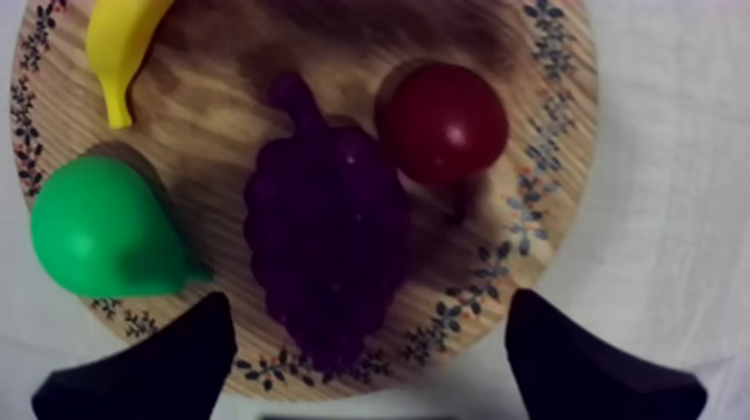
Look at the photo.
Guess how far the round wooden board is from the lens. I'd estimate 181 mm.
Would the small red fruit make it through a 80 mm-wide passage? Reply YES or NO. YES.
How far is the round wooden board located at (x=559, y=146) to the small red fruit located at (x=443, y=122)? ~69 mm
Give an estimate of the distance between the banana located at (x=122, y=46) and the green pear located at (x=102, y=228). Approximately 77 mm.
